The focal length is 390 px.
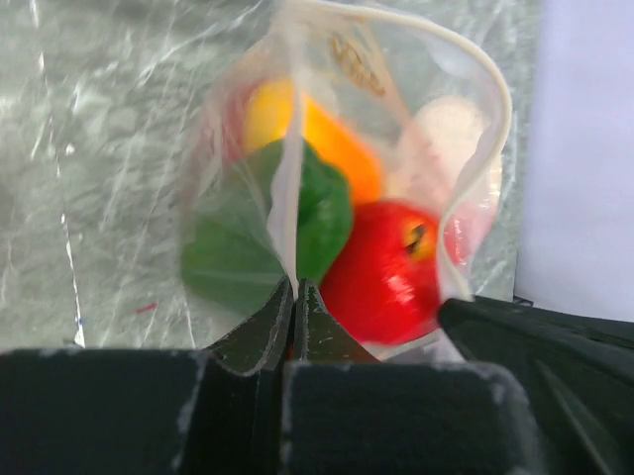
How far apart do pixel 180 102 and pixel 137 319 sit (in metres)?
0.17

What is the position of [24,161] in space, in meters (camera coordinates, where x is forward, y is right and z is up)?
(0.253, -0.192, 0.052)

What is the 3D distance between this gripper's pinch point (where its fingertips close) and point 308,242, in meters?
0.04

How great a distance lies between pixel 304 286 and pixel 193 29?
10.21 inches

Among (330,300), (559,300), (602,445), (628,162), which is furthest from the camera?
(559,300)

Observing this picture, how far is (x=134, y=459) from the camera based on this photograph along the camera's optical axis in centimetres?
2.8

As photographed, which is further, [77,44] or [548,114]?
[548,114]

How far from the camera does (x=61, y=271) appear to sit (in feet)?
0.90

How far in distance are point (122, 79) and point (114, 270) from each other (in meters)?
0.14

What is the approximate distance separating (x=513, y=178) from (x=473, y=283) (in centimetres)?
17.0

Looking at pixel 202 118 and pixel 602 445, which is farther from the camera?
pixel 202 118

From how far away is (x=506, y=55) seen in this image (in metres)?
0.52

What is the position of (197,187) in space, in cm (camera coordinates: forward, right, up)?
(31.9, -9.7, 4.3)

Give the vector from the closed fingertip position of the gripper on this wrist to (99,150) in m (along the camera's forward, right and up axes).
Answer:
(0.126, -0.149, 0.082)

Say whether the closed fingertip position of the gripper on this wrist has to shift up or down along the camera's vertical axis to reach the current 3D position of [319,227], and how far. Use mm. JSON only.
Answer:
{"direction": "up", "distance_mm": 24}

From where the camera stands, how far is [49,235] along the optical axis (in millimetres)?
267

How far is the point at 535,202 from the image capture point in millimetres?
616

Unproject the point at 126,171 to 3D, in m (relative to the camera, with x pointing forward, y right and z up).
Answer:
(0.287, -0.141, 0.051)

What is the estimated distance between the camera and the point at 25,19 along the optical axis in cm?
24.2

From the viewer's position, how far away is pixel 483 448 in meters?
0.03

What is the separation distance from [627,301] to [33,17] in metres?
0.73

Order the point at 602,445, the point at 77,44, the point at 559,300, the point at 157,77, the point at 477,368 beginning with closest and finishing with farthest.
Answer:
the point at 477,368
the point at 602,445
the point at 77,44
the point at 157,77
the point at 559,300

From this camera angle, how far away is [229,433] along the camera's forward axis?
1.89 inches

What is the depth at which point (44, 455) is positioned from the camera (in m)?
0.03

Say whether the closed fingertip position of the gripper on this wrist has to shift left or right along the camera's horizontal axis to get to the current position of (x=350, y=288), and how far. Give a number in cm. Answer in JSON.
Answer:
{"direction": "right", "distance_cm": 2.3}

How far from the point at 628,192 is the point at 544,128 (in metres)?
0.15

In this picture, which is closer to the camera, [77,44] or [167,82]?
[77,44]
